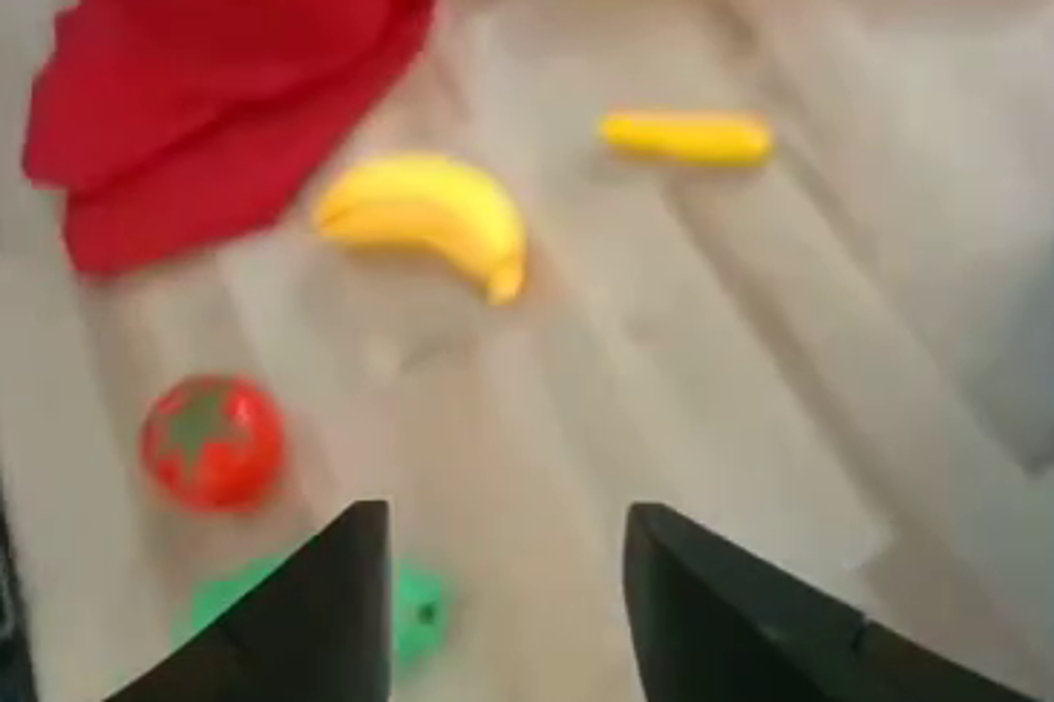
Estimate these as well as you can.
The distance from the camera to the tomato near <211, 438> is 35 centimetres.
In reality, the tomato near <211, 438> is 5 centimetres wide.
